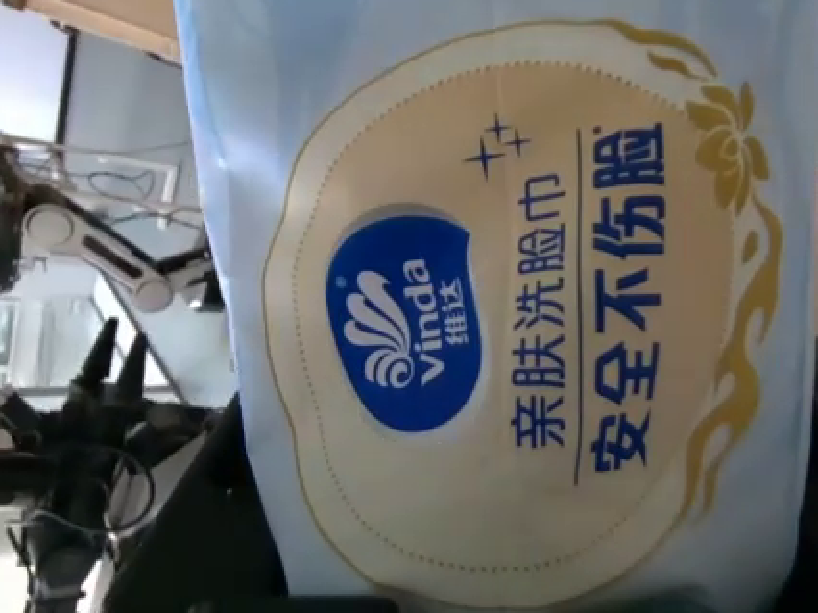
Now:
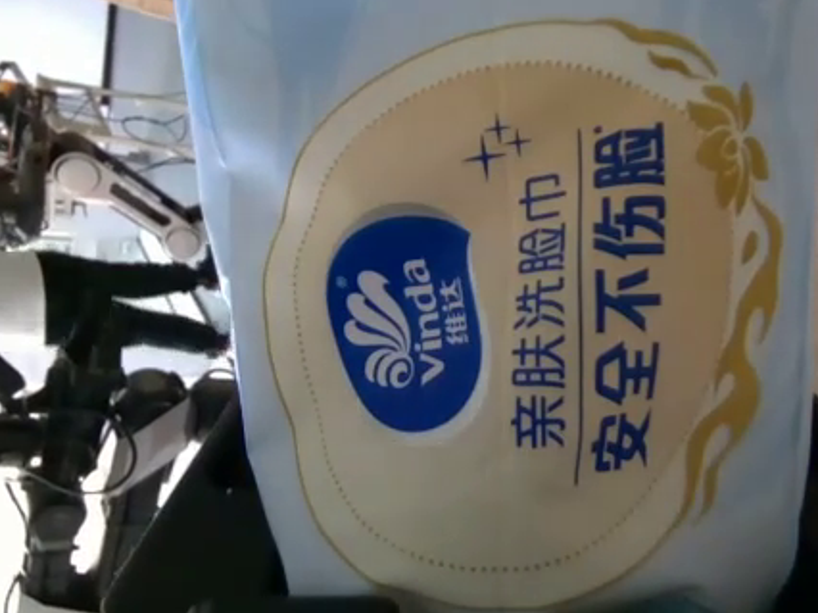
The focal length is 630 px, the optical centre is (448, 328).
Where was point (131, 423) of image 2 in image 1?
[147, 459]
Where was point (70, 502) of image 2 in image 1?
[80, 542]
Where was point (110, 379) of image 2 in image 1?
[127, 412]
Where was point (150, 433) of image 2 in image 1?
[166, 467]
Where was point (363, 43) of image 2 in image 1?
moved
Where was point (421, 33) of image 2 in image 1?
moved
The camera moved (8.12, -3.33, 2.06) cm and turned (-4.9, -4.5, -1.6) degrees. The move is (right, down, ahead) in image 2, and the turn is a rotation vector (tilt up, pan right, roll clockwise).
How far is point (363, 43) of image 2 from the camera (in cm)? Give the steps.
Match in image 1: it moved, so can't triangulate
Estimated depth ≈ 6.5 cm
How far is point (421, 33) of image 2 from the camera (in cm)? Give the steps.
Match in image 1: it moved, so can't triangulate
Estimated depth ≈ 6.4 cm
